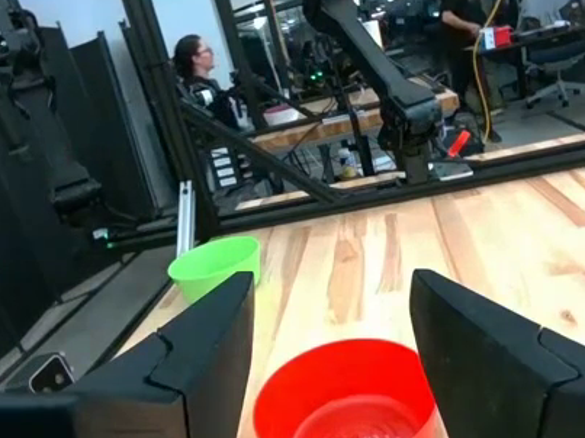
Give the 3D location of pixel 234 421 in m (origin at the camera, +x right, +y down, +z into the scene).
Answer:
(-0.011, 0.037, 0.086)

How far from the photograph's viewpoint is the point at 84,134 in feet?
12.208

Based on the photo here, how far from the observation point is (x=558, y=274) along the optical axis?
1.467 feet

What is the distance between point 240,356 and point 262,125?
6.913 ft

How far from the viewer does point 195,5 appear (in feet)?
9.549

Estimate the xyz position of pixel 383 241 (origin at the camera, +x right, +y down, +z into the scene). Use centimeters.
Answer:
(12.2, 3.0, 63.0)

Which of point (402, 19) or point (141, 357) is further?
point (402, 19)

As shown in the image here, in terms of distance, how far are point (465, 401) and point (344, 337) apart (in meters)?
0.371

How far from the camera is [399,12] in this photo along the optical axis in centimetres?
417.0

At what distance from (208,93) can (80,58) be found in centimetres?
256.1

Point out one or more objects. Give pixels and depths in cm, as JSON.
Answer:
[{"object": "red bowl", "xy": [346, 422], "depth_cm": 34.0}]

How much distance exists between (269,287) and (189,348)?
1.725ft

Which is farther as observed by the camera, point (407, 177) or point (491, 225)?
point (407, 177)

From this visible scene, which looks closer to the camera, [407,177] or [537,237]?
[537,237]

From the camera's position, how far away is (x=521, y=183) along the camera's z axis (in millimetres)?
702

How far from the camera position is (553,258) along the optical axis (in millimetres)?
478

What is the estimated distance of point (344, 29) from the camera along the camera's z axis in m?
0.766

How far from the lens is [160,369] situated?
2.48 inches
